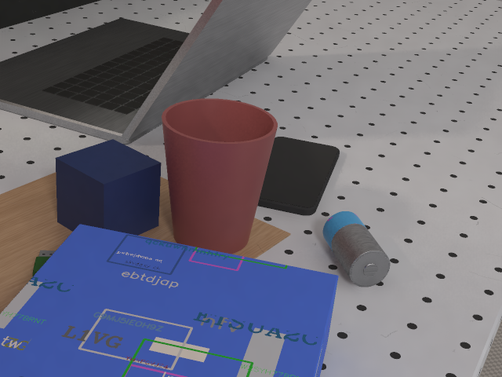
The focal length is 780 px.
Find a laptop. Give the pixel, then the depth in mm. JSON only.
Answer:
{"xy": [132, 61], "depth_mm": 974}

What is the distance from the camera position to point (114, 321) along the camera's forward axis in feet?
1.44

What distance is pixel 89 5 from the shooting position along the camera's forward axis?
1.24m

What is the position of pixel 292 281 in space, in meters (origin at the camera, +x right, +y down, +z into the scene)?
(0.026, 0.059, 0.490)

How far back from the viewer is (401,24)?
1.30m

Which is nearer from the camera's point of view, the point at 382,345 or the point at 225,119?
the point at 382,345

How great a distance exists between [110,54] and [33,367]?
654 mm

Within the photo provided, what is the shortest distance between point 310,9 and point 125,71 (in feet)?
1.66

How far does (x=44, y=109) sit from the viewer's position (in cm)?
81.6

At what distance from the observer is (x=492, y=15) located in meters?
1.42

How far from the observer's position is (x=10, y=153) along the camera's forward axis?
29.29 inches

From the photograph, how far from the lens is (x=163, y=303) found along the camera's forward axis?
1.500 feet

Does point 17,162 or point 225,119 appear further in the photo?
point 17,162

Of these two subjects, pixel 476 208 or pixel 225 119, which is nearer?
pixel 225 119

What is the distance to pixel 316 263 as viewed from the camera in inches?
24.34

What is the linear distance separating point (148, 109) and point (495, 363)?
1.35m

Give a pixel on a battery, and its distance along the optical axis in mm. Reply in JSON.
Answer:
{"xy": [356, 249], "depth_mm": 585}

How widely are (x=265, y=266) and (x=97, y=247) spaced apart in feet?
0.36

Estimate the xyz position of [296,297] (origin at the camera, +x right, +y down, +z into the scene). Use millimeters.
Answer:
(28, 66, 475)
